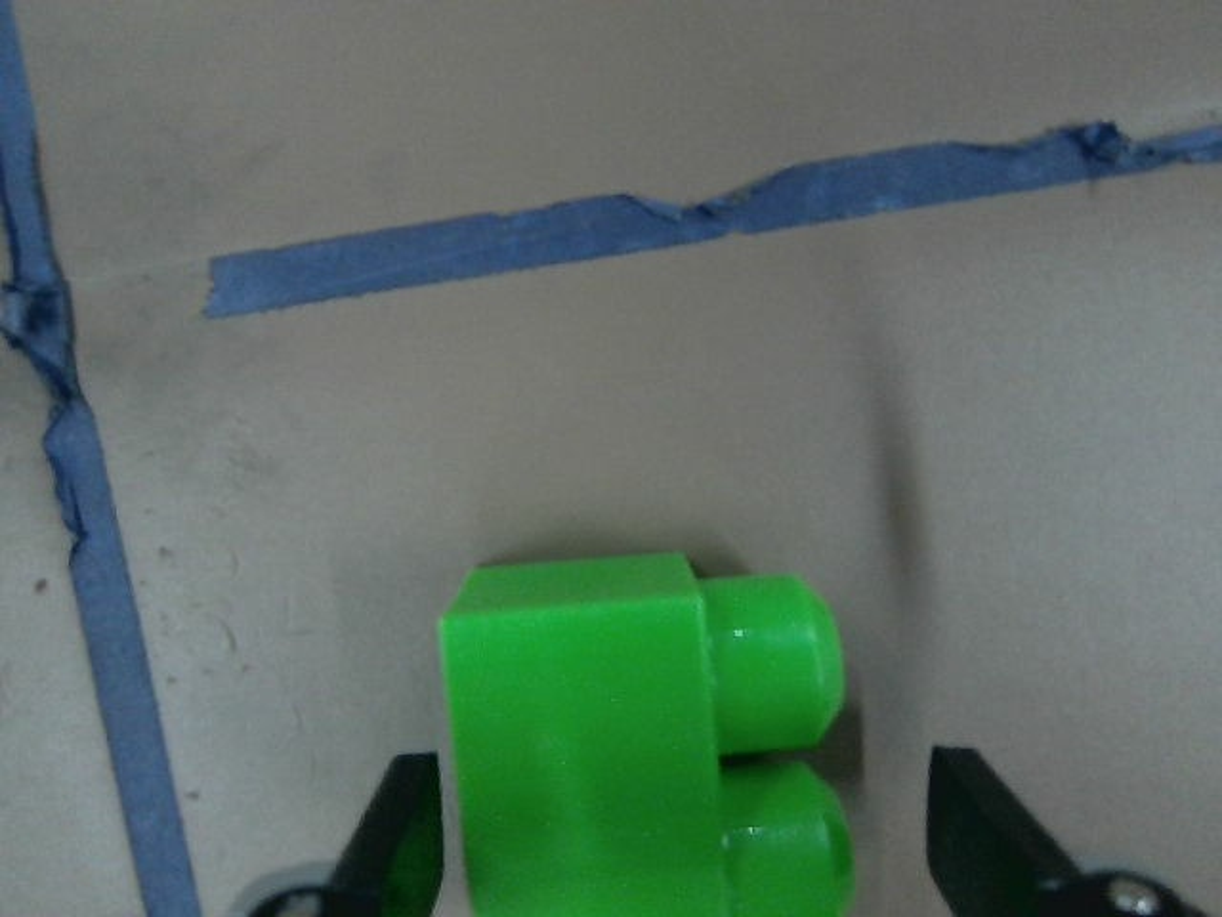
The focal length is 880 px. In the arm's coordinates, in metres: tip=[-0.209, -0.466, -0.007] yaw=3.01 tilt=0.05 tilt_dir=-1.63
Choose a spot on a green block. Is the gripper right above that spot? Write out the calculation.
Green block: at (604, 679)
Going straight down, the gripper lands at: (682, 784)
Gap right in the picture ~ -0.013 m
Gap up in the picture ~ 0.029 m
Picture right, in the arm's axes = (cos(yaw), sin(yaw)) = (cos(3.01), sin(3.01)) = (-0.991, 0.131)
Picture up, in the arm's axes = (-sin(yaw), cos(yaw)) = (-0.131, -0.991)
Move = gap right * picture right + gap up * picture up = -0.013 * (-0.991, 0.131) + 0.029 * (-0.131, -0.991) = (0.009, -0.030) m
Goal = tip + move = (-0.209, -0.466) + (0.009, -0.030) = (-0.200, -0.496) m
Length of the move = sqrt(0.009**2 + (-0.030)**2) = 0.031 m
Lined up (within 0.02 m)? 0.031 >= 0.02, so no
